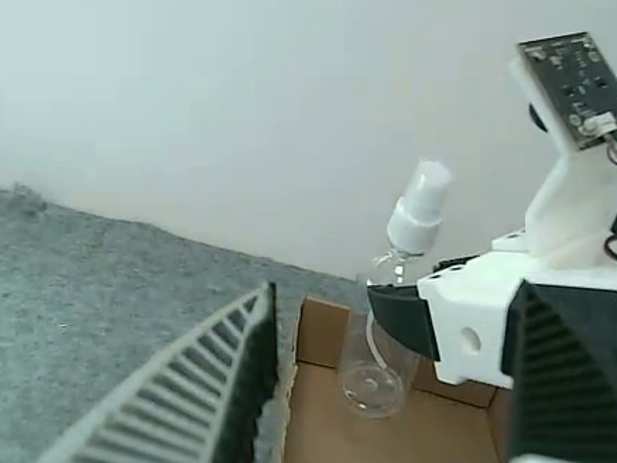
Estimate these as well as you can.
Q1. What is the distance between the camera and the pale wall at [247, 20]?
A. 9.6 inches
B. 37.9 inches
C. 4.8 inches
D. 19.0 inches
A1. D

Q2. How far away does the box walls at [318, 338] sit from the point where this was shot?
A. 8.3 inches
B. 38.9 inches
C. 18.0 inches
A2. C

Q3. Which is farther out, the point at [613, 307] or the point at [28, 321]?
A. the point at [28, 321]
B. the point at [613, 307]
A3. A

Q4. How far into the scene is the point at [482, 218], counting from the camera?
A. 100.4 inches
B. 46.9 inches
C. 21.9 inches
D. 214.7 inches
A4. C

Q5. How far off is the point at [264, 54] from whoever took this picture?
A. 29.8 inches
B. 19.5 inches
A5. B

